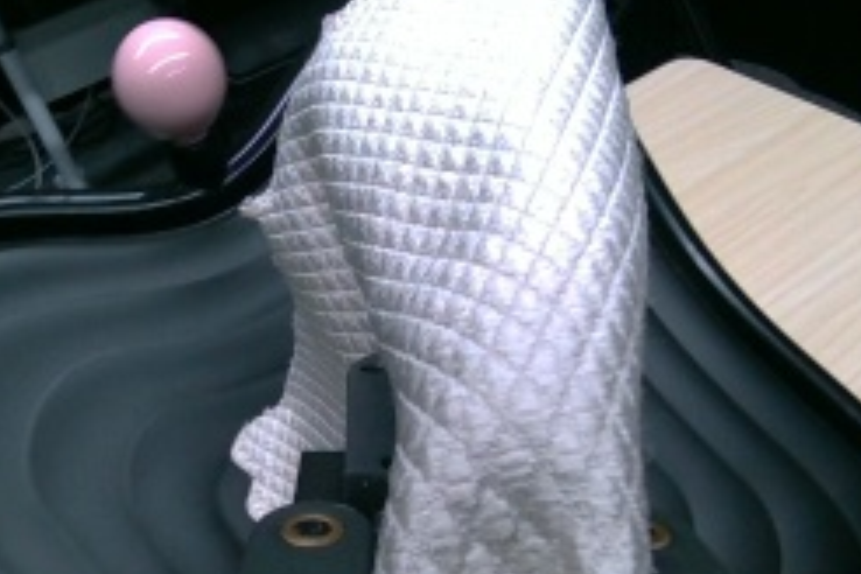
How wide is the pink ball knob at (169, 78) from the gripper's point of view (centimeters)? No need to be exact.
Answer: From the image, the width of the pink ball knob at (169, 78) is estimated at 3 cm.
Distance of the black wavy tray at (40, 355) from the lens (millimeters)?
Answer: The depth of the black wavy tray at (40, 355) is 230 mm.
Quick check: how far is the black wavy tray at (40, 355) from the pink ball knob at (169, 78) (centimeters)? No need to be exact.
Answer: In the real scene, the black wavy tray at (40, 355) and the pink ball knob at (169, 78) are separated by 9 cm, point to point.
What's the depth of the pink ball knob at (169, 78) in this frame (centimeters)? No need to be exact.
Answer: In camera coordinates, the pink ball knob at (169, 78) has a depth of 21 cm.
